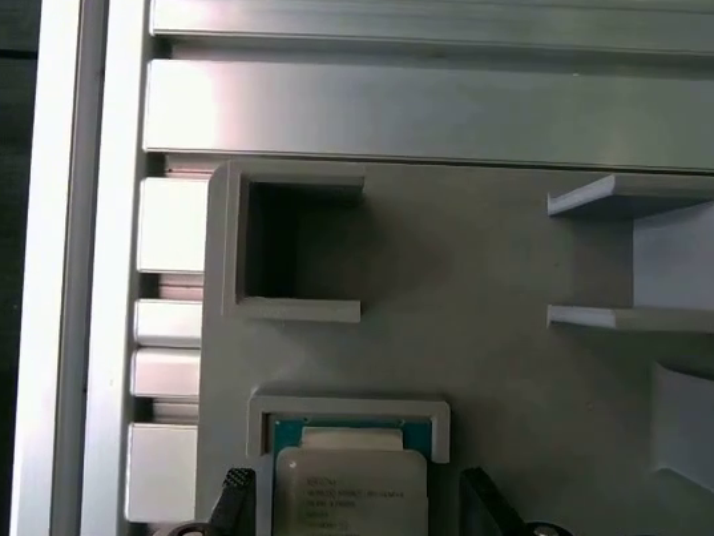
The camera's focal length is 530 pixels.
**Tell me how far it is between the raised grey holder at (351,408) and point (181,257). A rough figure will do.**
7 cm

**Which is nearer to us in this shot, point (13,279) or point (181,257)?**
point (181,257)

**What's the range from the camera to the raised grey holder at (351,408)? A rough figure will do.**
15 cm

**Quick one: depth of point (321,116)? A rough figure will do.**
17 cm

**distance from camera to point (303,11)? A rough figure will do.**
17 cm

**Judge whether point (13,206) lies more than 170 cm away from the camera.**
no

